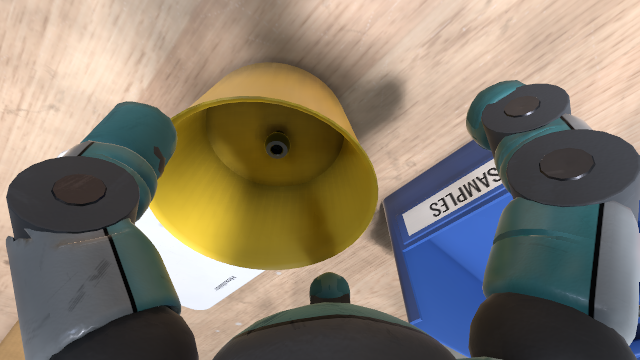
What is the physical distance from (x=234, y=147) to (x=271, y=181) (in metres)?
0.047

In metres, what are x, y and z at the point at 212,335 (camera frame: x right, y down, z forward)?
(-0.178, 0.257, 0.489)

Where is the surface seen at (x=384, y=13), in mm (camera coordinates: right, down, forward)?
(42, -108, 192)

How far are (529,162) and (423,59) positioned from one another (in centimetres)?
16.4

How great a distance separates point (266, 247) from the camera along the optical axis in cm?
23.5

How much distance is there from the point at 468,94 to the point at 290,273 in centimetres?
28.3

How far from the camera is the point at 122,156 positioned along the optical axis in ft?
0.255

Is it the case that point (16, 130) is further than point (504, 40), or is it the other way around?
point (16, 130)

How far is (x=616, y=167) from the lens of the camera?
59 millimetres

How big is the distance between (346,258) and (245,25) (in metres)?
0.270

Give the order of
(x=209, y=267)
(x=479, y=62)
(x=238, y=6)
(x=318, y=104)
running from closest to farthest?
(x=318, y=104) → (x=238, y=6) → (x=479, y=62) → (x=209, y=267)

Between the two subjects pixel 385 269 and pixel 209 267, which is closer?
pixel 209 267

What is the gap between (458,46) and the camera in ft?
0.676

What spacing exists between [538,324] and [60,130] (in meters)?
0.320

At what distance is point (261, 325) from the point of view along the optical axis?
0.035 metres

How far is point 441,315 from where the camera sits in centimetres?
24.5

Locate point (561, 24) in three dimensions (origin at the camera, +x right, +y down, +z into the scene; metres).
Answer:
(0.162, -0.104, 0.198)

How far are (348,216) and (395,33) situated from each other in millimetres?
130

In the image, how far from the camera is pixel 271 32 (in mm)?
198

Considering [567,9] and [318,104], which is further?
[567,9]

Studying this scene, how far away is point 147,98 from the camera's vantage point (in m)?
0.225

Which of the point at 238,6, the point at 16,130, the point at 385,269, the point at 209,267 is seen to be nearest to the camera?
the point at 238,6

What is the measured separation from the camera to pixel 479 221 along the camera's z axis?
1.039 feet
